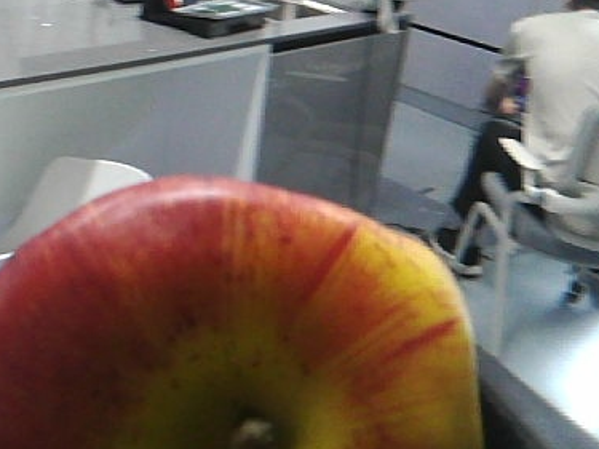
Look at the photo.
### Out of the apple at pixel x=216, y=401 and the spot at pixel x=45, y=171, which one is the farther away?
The spot at pixel x=45, y=171.

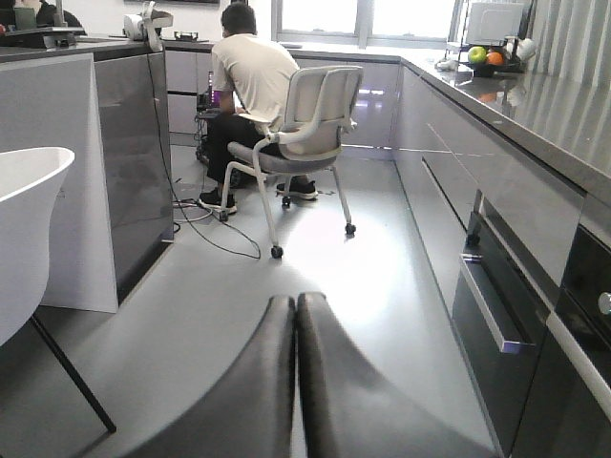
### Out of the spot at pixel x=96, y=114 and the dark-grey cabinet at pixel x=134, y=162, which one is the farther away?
The dark-grey cabinet at pixel x=134, y=162.

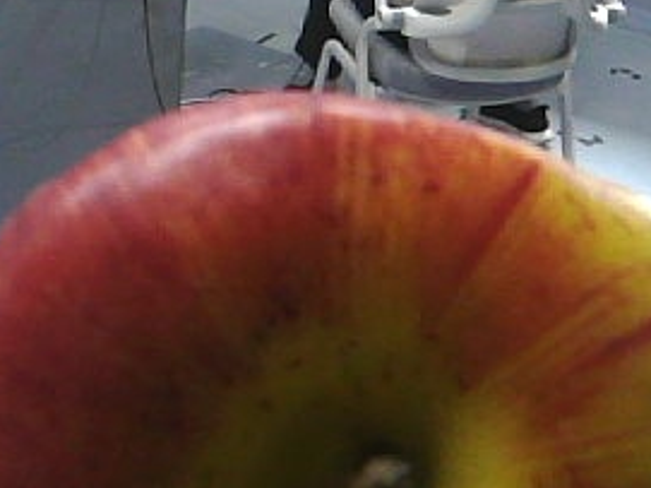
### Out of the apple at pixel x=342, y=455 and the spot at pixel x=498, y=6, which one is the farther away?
The spot at pixel x=498, y=6.

